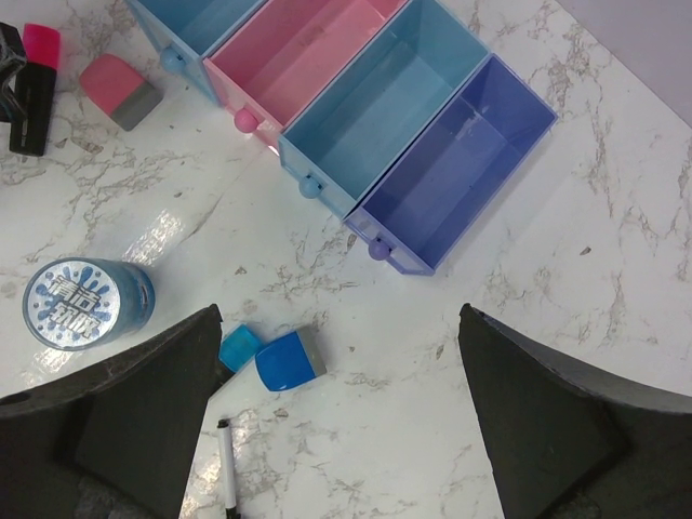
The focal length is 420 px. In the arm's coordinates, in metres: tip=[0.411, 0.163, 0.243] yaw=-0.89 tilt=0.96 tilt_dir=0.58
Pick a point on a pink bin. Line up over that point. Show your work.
Pink bin: pixel (275, 65)
Where the gripper would land: (306, 307)
Error right in the picture ≈ -0.028 m
Error up in the picture ≈ 0.215 m
Picture right, in the arm's axes = (cos(yaw), sin(yaw)) = (cos(-0.89), sin(-0.89)) = (0.629, -0.777)
Picture up, in the arm's axes = (-sin(yaw), cos(yaw)) = (0.777, 0.629)
Move = error right × picture right + error up × picture up = -0.028 × (0.629, -0.777) + 0.215 × (0.777, 0.629) = (0.149, 0.157) m
New position = tip + move = (0.411, 0.163) + (0.149, 0.157) = (0.560, 0.320) m
Length of the move = √(0.149² + 0.157²) = 0.216 m
Lined up before moving (within 0.02 m)? 0.216 ≥ 0.02, so no
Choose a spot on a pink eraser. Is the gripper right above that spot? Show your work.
Pink eraser: pixel (111, 83)
Where the gripper would land: (306, 307)
Error right in the picture ≈ -0.159 m
Error up in the picture ≈ 0.182 m
Picture right, in the arm's axes = (cos(yaw), sin(yaw)) = (cos(-0.89), sin(-0.89)) = (0.629, -0.777)
Picture up, in the arm's axes = (-sin(yaw), cos(yaw)) = (0.777, 0.629)
Move = error right × picture right + error up × picture up = -0.159 × (0.629, -0.777) + 0.182 × (0.777, 0.629) = (0.041, 0.238) m
New position = tip + move = (0.411, 0.163) + (0.041, 0.238) = (0.452, 0.401) m
Length of the move = √(0.041² + 0.238²) = 0.242 m
Lined up (within 0.02 m)? 0.242 ≥ 0.02, so no
